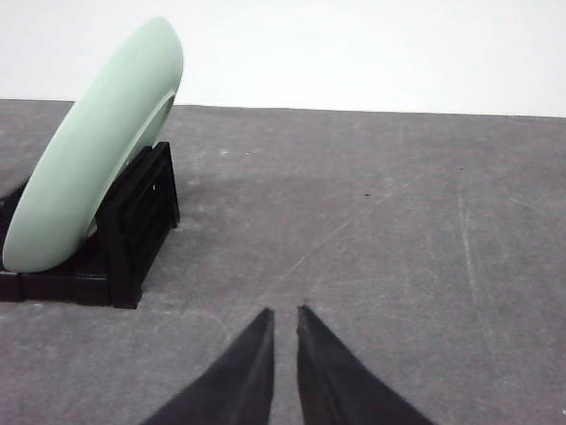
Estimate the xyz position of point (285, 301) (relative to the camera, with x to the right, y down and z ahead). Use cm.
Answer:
(0.2, 6.4, 31.3)

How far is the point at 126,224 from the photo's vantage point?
0.938ft

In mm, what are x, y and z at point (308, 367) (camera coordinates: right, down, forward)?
(6, 34, 97)

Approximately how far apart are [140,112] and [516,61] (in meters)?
0.605

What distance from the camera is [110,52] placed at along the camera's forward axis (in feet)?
2.228

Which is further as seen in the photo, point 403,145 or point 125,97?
point 403,145

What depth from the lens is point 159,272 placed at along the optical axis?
341mm

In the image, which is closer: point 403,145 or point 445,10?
point 403,145

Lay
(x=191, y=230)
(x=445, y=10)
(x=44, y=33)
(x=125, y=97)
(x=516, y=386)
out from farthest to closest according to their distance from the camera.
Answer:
(x=44, y=33), (x=445, y=10), (x=191, y=230), (x=516, y=386), (x=125, y=97)

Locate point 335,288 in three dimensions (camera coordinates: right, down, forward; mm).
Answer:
(39, 57, 326)

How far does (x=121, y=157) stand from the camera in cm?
25.3

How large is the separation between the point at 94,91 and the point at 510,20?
2.013ft

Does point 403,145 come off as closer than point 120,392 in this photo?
No

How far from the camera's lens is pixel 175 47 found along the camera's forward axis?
28.6cm

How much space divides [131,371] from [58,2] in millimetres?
609

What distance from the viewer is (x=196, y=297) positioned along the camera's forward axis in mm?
316

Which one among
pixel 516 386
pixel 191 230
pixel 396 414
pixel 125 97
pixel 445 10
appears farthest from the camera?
pixel 445 10

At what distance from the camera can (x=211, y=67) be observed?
681mm

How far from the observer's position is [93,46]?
676 mm

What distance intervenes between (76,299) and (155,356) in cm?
8.2

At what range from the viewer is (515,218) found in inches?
16.37

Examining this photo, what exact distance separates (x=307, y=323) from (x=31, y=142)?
56.6 cm

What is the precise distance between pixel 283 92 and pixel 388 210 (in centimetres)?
33.9
